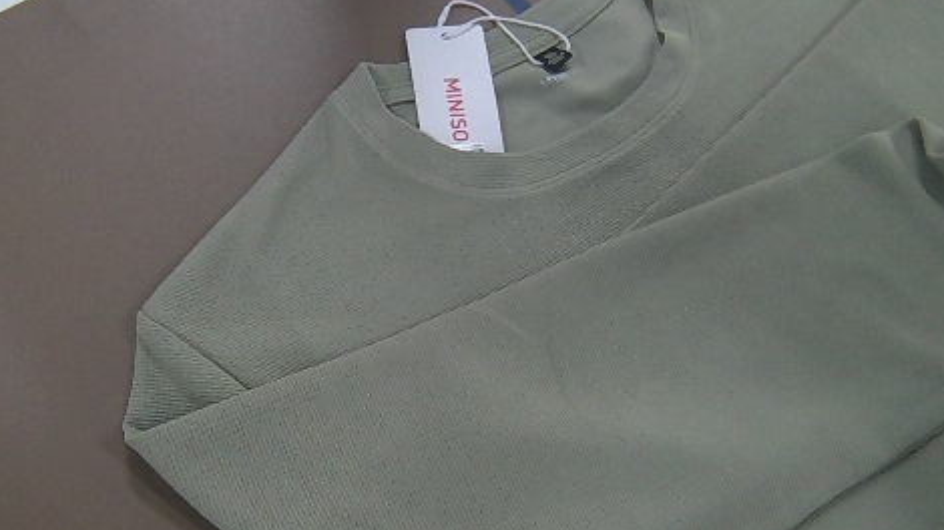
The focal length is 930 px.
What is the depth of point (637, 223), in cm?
45.1
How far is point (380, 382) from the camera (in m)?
0.41
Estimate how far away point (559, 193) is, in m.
0.46
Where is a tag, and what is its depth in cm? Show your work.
Location: (454, 89)
Endpoints: (414, 96), (494, 84)
Span in the image = √((494 - 414)² + (96 - 84)²) = 81 px
Real span ≈ 4.1 cm
Depth = focal length · real span / span in the image = 930 · 4.1 / 81 = 47.1 cm
